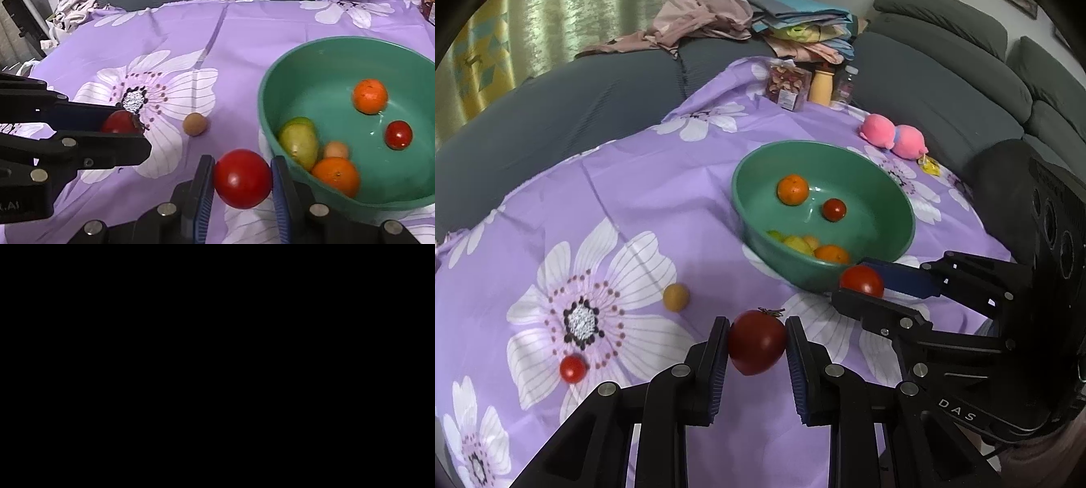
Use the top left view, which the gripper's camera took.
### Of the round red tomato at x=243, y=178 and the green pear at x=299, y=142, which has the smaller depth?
the round red tomato

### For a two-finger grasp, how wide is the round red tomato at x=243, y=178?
1.1 inches

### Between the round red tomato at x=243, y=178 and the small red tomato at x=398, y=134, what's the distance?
7.5 inches

